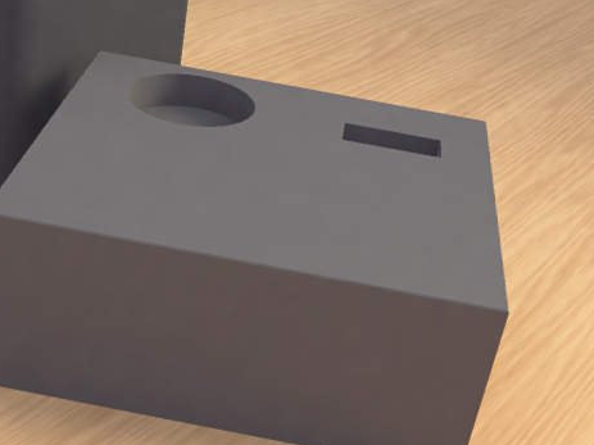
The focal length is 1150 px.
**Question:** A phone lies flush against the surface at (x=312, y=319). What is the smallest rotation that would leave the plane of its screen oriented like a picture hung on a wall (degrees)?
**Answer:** 0

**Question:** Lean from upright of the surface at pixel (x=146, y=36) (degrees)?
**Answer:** 0

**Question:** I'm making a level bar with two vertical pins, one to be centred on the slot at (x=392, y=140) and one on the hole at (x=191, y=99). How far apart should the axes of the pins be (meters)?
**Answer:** 0.073

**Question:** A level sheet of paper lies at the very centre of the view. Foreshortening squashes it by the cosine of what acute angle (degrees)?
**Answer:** 62

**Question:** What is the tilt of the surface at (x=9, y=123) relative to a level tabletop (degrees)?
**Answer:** 90

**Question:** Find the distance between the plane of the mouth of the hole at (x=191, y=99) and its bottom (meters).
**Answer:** 0.013

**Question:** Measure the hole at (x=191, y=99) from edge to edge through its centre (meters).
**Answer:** 0.047

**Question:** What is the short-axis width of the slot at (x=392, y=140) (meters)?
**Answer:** 0.015

